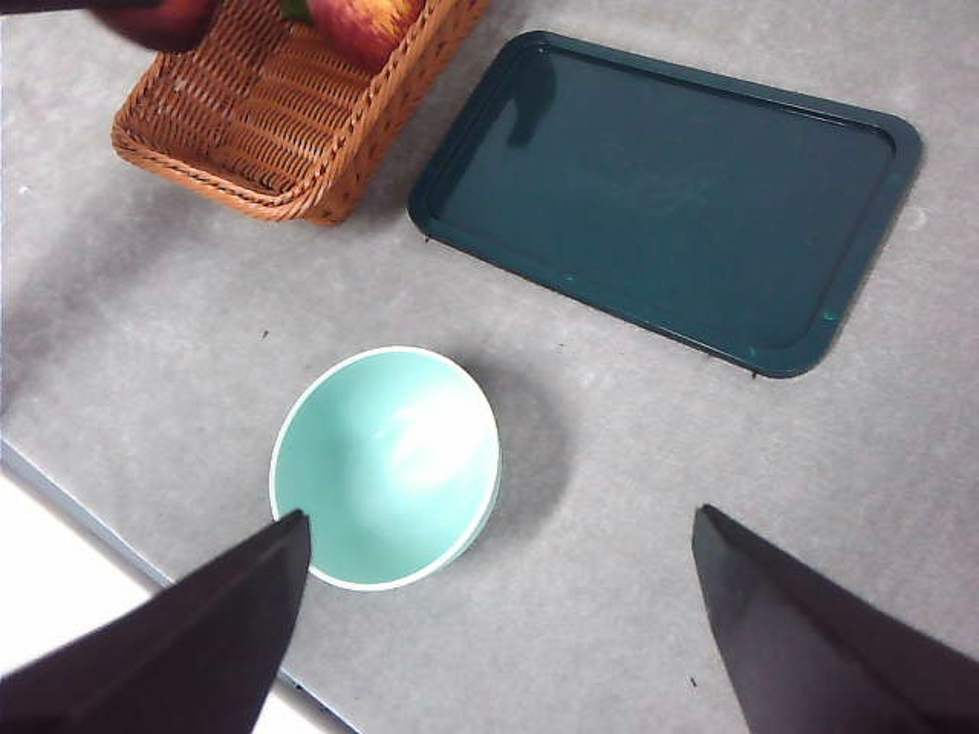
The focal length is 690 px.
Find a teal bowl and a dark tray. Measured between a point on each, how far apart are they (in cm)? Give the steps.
Teal bowl: pixel (386, 467), depth ≈ 39.1 cm
Dark tray: pixel (666, 198), depth ≈ 40.1 cm
Difference across the image ≈ 22.4 cm
Depth difference = 40.1 - 39.1 = 1.0 cm
Distance = sqrt(difference across the image^2 + depth difference^2) = sqrt(22.4^2 + 1.0^2) = 22.4 cm
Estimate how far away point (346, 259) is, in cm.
45.5
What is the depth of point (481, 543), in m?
0.364
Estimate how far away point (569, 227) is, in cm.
41.2
